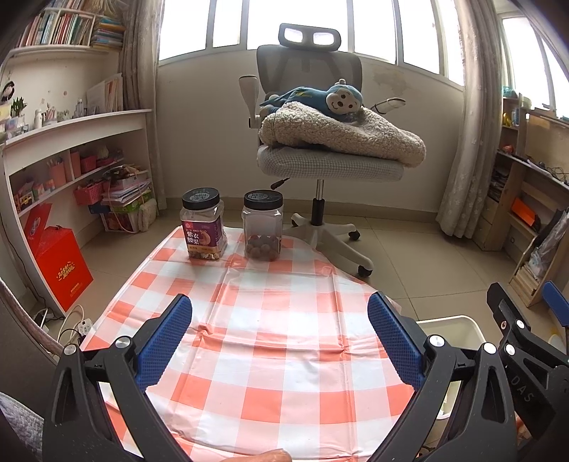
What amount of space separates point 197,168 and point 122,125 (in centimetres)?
58.7

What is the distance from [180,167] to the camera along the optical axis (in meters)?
1.32

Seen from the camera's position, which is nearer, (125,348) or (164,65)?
(125,348)

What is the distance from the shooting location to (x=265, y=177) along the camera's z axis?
4.440 ft

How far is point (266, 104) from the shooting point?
738 mm

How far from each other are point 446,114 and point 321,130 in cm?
125.7

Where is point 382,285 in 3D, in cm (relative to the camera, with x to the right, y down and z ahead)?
(43.4, 21.4, 84.1)

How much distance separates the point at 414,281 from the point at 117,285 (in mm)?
1355

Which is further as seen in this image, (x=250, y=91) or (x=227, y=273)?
(x=250, y=91)

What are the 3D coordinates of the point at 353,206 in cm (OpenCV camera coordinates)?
(48.9, -19.2, 139.9)

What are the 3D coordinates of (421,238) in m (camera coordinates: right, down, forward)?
(0.900, 0.023, 1.182)

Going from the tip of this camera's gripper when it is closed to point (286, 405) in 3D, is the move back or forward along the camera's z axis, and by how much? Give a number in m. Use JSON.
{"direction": "forward", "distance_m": 0.116}

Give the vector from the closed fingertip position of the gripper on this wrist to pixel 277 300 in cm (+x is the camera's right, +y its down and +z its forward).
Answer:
(-0.5, 9.9, 30.6)

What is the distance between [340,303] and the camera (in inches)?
16.73

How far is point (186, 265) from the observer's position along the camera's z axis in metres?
0.52

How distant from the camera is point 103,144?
37.40 inches

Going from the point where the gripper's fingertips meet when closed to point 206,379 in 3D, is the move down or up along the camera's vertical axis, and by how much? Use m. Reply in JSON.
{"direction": "down", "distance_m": 0.191}

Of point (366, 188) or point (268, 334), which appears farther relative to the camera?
point (366, 188)

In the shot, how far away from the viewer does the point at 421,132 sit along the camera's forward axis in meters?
1.10

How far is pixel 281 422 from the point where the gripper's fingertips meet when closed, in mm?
242

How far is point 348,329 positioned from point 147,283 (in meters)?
0.46

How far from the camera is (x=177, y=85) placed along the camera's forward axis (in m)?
1.04

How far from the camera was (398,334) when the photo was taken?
0.253ft

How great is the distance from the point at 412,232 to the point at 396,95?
0.89 meters

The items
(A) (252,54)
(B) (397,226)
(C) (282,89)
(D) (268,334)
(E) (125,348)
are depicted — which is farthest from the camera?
(B) (397,226)

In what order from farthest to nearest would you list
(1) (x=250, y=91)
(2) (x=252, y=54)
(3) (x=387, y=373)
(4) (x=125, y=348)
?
1. (2) (x=252, y=54)
2. (1) (x=250, y=91)
3. (3) (x=387, y=373)
4. (4) (x=125, y=348)

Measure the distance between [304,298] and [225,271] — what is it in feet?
0.64
